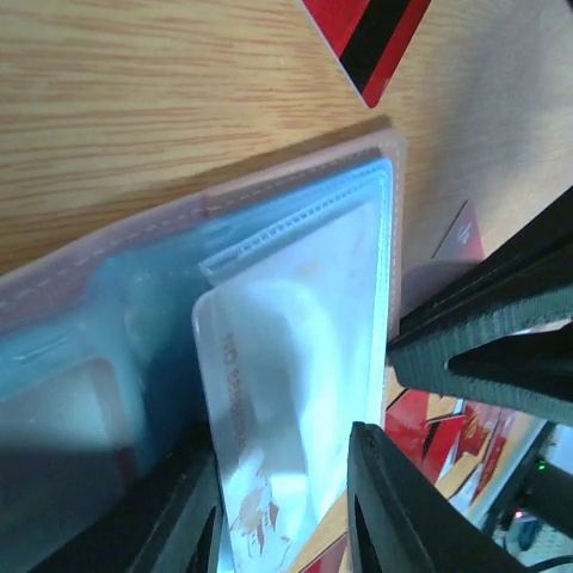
### Find a white credit card. Give the pixel, then the depth in centimetres. Don't guess: give "null" if it isn't shown.
<287, 358>, 10.0 centimetres

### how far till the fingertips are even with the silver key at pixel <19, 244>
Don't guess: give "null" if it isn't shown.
null

